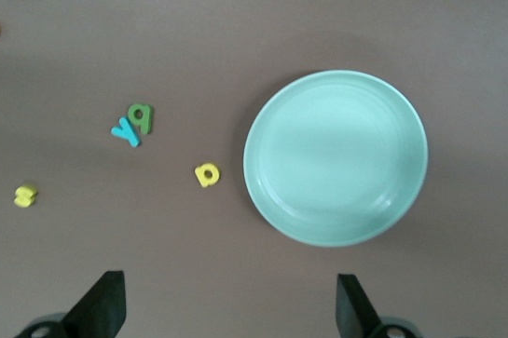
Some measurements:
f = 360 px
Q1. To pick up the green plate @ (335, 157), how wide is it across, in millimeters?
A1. 199 millimeters

